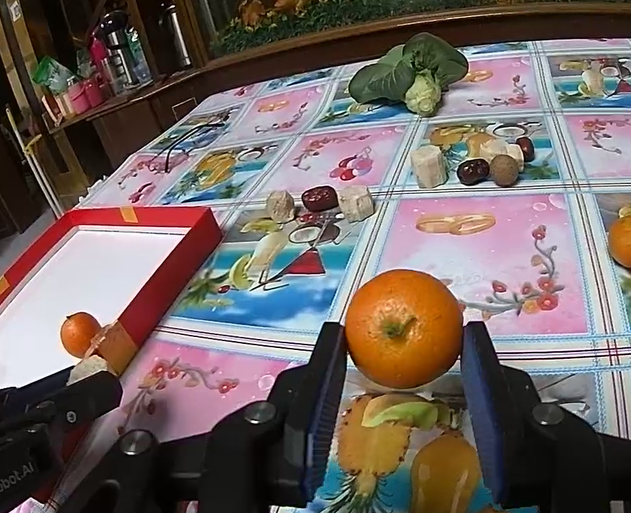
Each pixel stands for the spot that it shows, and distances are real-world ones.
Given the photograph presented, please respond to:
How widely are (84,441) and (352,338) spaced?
20.7 centimetres

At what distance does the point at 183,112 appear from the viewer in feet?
4.90

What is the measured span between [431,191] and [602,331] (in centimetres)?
16.9

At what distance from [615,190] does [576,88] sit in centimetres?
22.1

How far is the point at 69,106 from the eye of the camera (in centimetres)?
165.1

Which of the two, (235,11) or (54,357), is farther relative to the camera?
(235,11)

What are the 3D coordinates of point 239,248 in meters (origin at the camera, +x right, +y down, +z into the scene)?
(-0.059, -0.006, 0.322)

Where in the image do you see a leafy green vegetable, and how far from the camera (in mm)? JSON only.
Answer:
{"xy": [411, 74], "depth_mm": 407}

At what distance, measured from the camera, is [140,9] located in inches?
53.06

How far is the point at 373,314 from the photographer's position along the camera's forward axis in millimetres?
107

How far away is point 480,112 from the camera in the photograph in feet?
1.29

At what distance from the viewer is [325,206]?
31.9cm

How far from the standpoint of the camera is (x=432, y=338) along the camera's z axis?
10.1cm

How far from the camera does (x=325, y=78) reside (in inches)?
22.64

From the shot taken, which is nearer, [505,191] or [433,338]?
[433,338]

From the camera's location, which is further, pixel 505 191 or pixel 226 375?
pixel 505 191

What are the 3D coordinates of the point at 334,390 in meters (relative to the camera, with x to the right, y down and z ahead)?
(0.004, 0.032, 0.096)

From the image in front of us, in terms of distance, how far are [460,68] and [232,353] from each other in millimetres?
381
